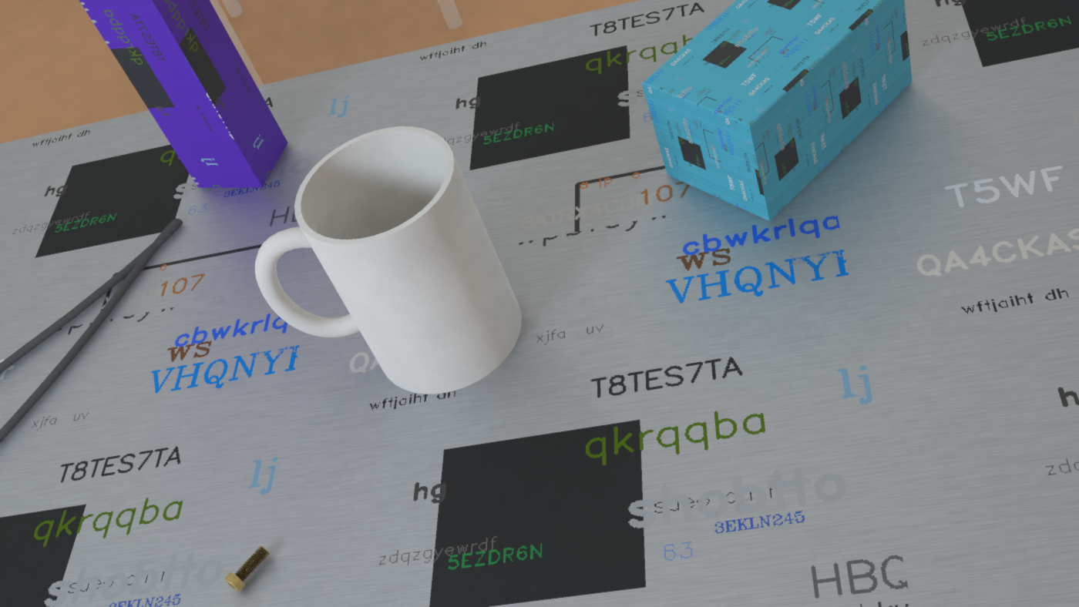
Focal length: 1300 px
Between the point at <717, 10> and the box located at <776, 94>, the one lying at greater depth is the point at <717, 10>.
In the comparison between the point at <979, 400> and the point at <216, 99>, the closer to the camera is the point at <979, 400>.
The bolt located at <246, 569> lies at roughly 0.588 meters from the camera.
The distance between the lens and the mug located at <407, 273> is 0.577 meters.
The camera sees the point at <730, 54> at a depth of 0.646 meters.
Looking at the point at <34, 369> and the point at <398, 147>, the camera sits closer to the point at <398, 147>.
